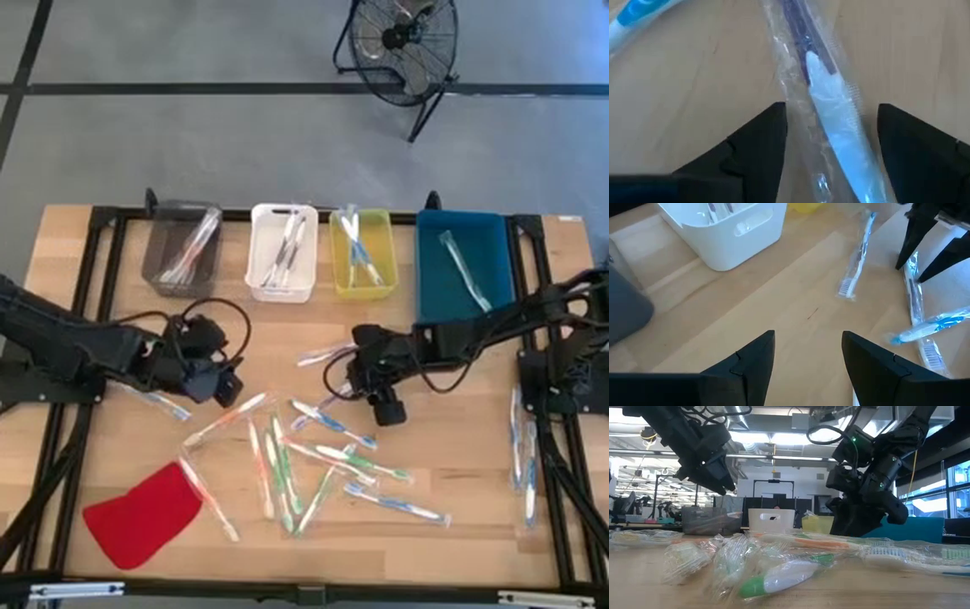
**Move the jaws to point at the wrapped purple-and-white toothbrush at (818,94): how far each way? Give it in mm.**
left 7, then up 8

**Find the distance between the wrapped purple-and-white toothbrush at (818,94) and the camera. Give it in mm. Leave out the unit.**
108

